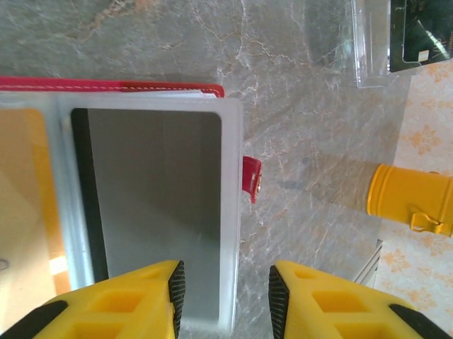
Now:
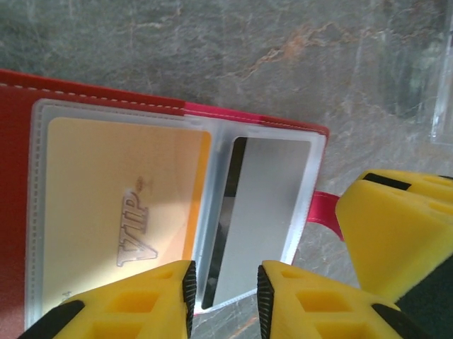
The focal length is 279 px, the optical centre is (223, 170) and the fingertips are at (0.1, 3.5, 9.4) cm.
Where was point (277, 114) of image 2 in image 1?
[148, 78]
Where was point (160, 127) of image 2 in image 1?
out of view
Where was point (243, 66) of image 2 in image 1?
[77, 23]
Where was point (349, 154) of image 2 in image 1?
[261, 111]
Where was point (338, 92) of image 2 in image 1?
[227, 44]
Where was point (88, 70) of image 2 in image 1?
out of view
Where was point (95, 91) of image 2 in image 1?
out of view
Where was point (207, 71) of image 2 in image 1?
[20, 34]
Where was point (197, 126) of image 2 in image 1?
[13, 104]
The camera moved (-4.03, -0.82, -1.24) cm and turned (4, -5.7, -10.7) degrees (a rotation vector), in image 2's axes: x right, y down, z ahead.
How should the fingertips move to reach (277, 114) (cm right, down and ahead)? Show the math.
In image 1: (148, 78)
Lens distortion: small
With the camera's turn undone = (148, 78) rotated by (-4, 5.7, 10.7) degrees = (194, 91)
Disparity in x = 194 − 277 = -83 px
Pixels from centre = 194 − 223 = -29 px
Depth = (focal length × move right − pixels from centre × move ahead) ÷ disparity = (279 × (-4.03) − (-29) × (-1.24)) ÷ (-83) = (-1124.37 − 35.96) ÷ (-83) = -1160.33 ÷ (-83) = 14.0 cm
Right of the camera = (x − centre x) × depth ÷ focal length = (277 − 223) × 14.0 ÷ 279 = 2.7 cm
Down from the camera = (y − centre y) × depth ÷ focal length = (114 − 170) × 14.0 ÷ 279 = -2.8 cm
Offset = (right, down, depth) − fingertips = (2.7, -2.8, 14.0) − (0.1, 3.5, 9.4) = (2.6, -6.3, 4.6) cm
If I closed now, would that point be between the fingertips? no
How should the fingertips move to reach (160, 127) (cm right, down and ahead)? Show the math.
In image 1: out of view, so can't triangulate
Depth by eye ≈ 9.4 cm
Right of the camera = (x − centre x) × depth ÷ focal length = (160 − 223) × 9.4 ÷ 279 = -2.1 cm
Down from the camera = (y − centre y) × depth ÷ focal length = (127 − 170) × 9.4 ÷ 279 = -1.4 cm
Offset = (right, down, depth) − fingertips = (-2.1, -1.4, 9.4) − (0.1, 3.5, 9.4) = (-2.2, -4.9, 0.0) cm
If I closed now, would that point be between the fingertips? no
